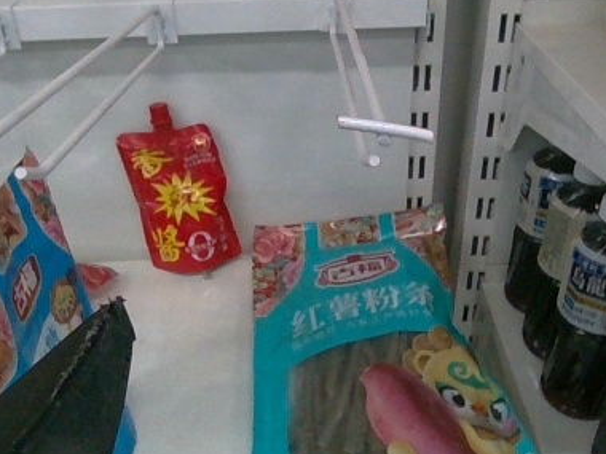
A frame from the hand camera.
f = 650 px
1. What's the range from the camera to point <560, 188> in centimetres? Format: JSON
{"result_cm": 55.4}
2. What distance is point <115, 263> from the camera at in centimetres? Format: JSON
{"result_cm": 68.7}
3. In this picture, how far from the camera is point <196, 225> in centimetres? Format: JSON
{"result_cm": 64.4}
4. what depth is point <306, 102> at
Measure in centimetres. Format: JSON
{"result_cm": 60.5}
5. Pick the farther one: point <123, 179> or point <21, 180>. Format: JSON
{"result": "point <123, 179>"}
